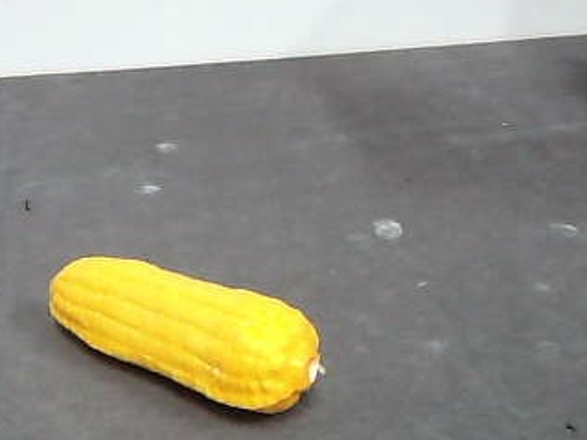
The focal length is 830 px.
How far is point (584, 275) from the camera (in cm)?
40.7
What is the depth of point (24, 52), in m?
0.722
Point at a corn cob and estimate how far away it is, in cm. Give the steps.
Pixel: (186, 330)
Endpoints: (172, 380), (199, 281)
Size in pixels = √((199 − 172)² + (380 − 281)²) = 103 px
True size ≈ 4.2 cm
Distance = focal length × true size / size in pixels = 830 × 4.2 / 103 = 33.8 cm
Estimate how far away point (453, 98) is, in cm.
62.7
